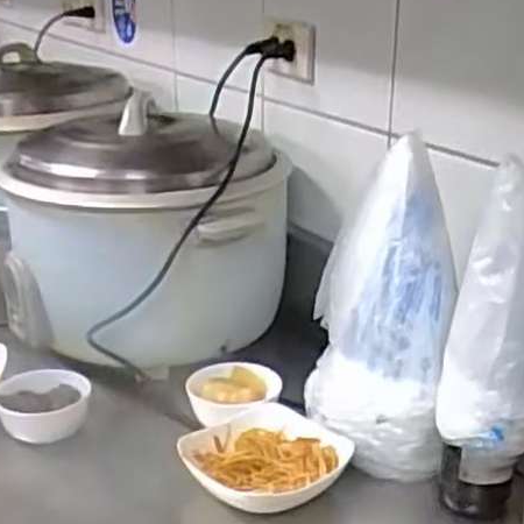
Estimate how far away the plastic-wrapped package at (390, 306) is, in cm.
87.8
